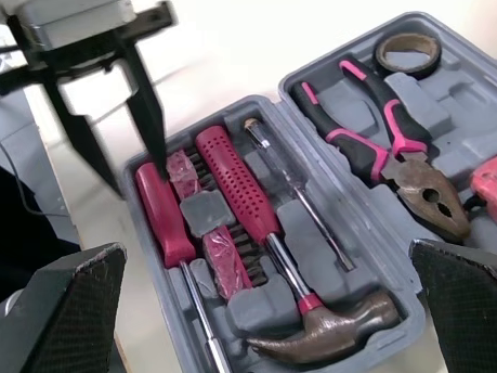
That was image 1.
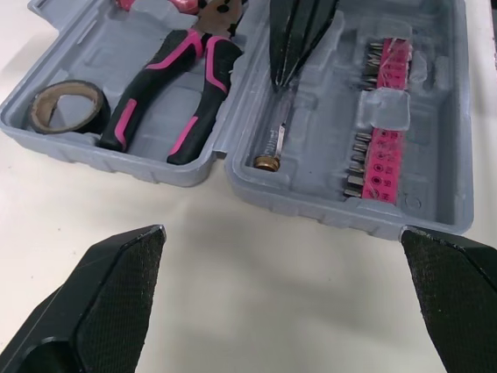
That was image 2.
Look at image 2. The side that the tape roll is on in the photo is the left.
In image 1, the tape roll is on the right.
